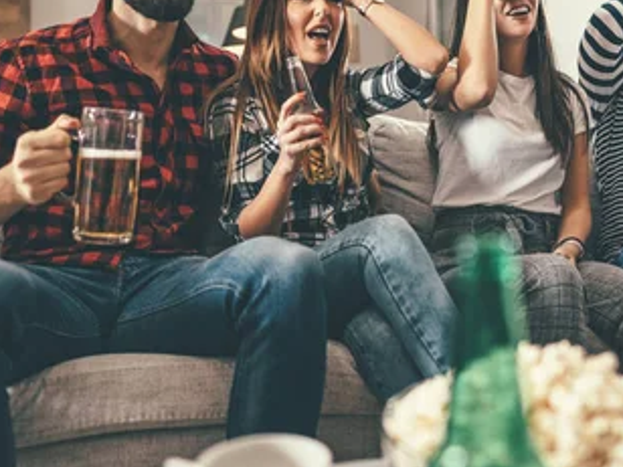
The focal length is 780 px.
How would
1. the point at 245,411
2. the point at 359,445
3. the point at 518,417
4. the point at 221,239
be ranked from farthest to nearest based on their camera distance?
the point at 221,239
the point at 359,445
the point at 245,411
the point at 518,417

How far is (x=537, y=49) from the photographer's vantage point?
1855 millimetres

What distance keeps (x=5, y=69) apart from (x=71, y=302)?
1.64 feet

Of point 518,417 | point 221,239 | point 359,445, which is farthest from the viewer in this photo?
point 221,239

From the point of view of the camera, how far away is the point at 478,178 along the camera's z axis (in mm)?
1758

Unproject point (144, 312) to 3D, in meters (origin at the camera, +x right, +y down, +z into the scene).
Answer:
(-0.28, 0.13, 1.39)

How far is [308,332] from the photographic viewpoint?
1.22m

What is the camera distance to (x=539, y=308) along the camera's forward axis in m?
1.41

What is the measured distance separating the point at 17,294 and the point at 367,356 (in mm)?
567

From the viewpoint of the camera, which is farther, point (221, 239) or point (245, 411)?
point (221, 239)

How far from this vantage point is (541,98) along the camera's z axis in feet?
5.97

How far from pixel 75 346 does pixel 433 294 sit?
597 millimetres

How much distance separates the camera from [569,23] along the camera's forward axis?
4.18 m

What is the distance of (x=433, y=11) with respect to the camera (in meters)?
6.25

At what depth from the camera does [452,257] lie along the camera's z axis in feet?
5.43

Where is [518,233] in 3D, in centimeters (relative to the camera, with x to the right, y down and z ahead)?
(46, 0, 169)

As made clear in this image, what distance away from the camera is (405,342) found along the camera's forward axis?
1.32m

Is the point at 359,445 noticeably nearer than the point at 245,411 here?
No

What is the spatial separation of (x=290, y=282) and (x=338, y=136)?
0.53 meters

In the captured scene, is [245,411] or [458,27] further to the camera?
[458,27]

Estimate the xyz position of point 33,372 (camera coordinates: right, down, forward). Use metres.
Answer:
(-0.43, 0.22, 1.33)

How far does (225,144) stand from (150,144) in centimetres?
14

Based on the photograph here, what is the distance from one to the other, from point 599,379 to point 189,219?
3.88 feet
